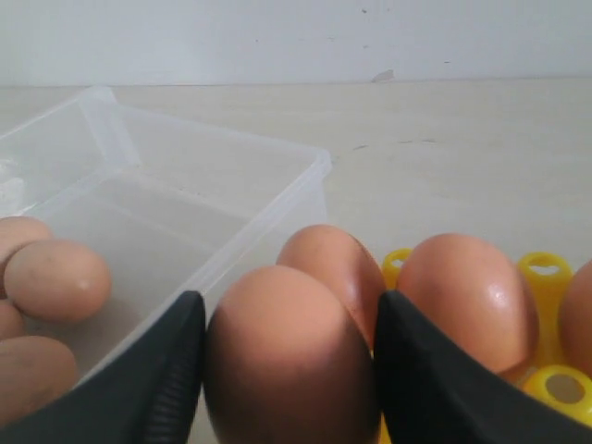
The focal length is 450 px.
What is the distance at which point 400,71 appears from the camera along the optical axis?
431 mm

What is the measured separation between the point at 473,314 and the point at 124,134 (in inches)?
12.11

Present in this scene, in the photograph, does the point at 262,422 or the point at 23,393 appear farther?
the point at 23,393

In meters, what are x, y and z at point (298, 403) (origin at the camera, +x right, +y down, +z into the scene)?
(0.001, 0.041, 0.093)

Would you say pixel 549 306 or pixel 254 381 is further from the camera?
pixel 549 306

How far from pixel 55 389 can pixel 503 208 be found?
239mm

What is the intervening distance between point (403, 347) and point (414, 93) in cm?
35.0

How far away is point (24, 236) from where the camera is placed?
0.839 ft

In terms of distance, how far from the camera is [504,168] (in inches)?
11.55

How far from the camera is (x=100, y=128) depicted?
37.4 cm

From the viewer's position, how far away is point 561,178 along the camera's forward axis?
0.901 feet

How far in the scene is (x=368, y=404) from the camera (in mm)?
101

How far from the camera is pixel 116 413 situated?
0.221ft

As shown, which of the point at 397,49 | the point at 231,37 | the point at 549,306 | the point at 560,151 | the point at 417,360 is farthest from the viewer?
the point at 231,37

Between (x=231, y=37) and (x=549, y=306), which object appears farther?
(x=231, y=37)

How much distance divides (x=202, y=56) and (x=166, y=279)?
328 mm

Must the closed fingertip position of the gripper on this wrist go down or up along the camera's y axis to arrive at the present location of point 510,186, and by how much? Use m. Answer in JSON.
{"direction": "up", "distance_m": 0.042}

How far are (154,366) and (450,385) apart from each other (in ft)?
0.168

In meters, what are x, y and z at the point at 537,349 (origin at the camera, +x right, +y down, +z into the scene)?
(0.074, 0.045, 0.141)

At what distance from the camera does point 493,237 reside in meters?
0.245

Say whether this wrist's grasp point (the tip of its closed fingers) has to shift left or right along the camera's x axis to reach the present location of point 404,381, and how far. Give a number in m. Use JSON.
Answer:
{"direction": "right", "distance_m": 0.023}

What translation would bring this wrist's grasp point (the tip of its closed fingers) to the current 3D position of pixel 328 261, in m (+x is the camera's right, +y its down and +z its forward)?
(0.012, -0.012, 0.036)

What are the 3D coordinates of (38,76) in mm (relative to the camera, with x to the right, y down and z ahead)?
(-367, -182, 660)

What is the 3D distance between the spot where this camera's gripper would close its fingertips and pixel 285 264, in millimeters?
47

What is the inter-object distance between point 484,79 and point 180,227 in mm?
291

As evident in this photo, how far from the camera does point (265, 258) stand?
20.7 cm

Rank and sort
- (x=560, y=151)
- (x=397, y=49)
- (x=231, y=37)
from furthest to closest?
1. (x=231, y=37)
2. (x=397, y=49)
3. (x=560, y=151)
